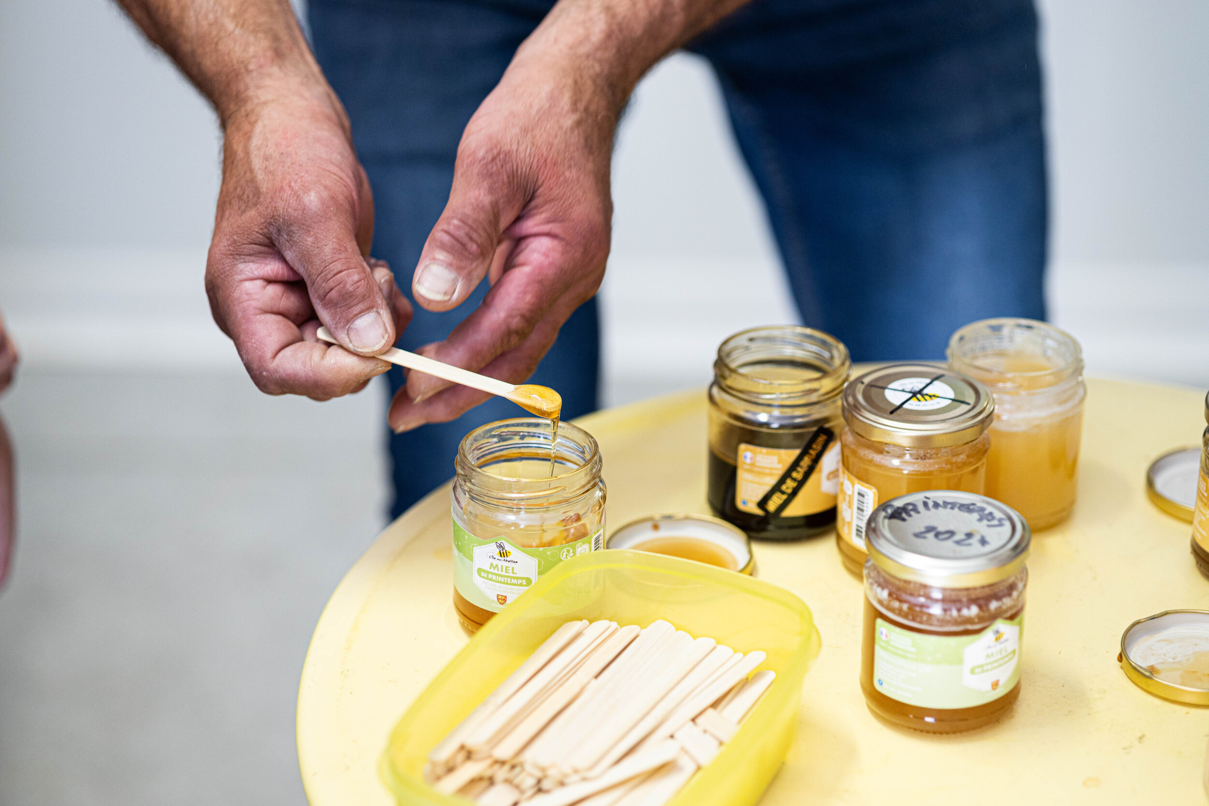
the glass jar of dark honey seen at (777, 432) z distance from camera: 30.8 in
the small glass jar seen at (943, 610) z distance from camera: 25.5 in
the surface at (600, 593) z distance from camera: 28.2 in
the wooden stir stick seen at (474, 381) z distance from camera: 29.7 in
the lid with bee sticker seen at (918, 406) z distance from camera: 29.3 in
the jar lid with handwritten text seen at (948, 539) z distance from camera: 26.0 in
